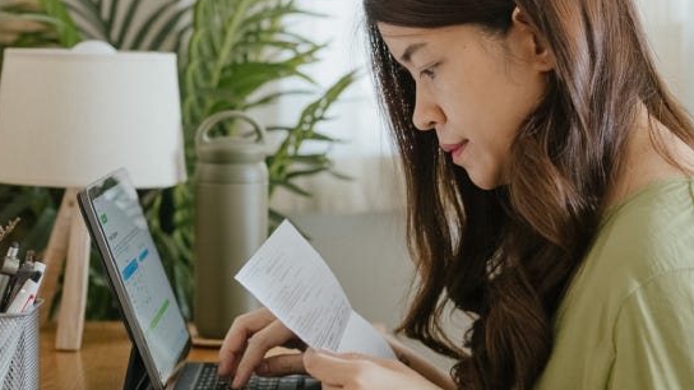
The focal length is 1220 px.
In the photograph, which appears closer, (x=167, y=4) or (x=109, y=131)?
(x=109, y=131)

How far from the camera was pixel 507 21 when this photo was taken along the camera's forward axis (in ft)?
4.14

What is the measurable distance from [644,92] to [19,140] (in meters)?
0.97

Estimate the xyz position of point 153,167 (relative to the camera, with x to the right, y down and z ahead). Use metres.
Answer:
(-0.30, -0.04, 1.90)

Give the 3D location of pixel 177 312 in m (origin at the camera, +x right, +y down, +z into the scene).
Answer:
(-0.25, 0.17, 1.82)

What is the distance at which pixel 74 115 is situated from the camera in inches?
72.2

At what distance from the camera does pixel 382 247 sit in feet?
8.43

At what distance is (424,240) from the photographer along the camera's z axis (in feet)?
5.21

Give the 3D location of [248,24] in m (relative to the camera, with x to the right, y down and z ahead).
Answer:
(-0.19, -0.33, 2.34)

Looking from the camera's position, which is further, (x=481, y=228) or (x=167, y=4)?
(x=167, y=4)

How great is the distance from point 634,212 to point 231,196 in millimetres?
927

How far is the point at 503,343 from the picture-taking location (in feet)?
4.17

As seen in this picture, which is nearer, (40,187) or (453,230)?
(453,230)

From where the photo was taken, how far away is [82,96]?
1835 millimetres

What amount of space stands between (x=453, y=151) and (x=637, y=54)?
0.76ft

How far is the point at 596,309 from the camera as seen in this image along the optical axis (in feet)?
3.81

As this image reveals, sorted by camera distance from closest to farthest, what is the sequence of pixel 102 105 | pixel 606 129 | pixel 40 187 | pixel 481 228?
pixel 606 129 → pixel 481 228 → pixel 102 105 → pixel 40 187

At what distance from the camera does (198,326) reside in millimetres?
2015

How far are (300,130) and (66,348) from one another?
2.08ft

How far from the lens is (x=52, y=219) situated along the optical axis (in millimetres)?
2218

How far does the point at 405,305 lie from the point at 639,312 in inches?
53.9

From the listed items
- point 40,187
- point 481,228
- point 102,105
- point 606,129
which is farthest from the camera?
point 40,187

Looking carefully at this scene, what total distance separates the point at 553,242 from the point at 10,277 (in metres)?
0.63
